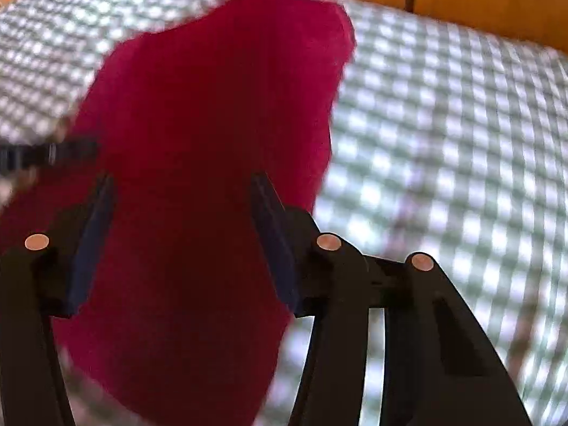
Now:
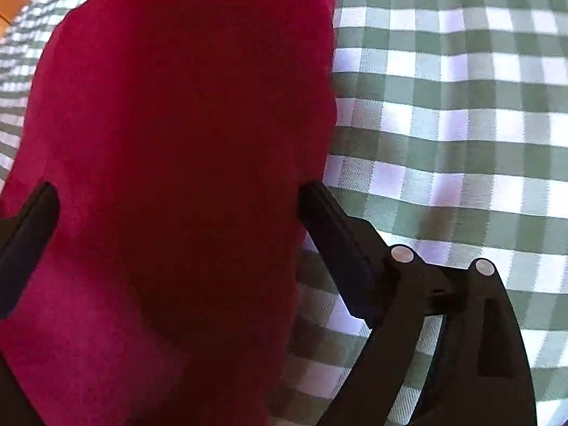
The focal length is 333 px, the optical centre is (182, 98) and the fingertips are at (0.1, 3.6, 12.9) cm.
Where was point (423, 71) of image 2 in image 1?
[394, 167]
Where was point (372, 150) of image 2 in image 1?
[351, 207]
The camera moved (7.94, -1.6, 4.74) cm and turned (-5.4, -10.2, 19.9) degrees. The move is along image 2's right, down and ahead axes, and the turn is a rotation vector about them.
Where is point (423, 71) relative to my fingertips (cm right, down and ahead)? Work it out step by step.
Match in image 1: (394, 167)
Lens distortion: too large to triangulate
Estimated depth ≈ 12.6 cm
Right of the camera ≈ 11.3 cm
Down from the camera ≈ -1.2 cm
From the fingertips = (right, down, depth) − fingertips = (11.3, -1.2, 12.6) − (0.1, 3.6, 12.9) = (11.2, -4.8, -0.3) cm
Is that point where the fingertips would close? no
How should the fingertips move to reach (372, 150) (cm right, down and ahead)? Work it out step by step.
Match in image 1: (351, 207)
Lens distortion: too large to triangulate
Estimated depth ≈ 12.7 cm
Right of the camera ≈ 8.3 cm
Down from the camera ≈ 2.3 cm
From the fingertips = (right, down, depth) − fingertips = (8.3, 2.3, 12.7) − (0.1, 3.6, 12.9) = (8.2, -1.3, -0.2) cm
Is that point where the fingertips would close? no
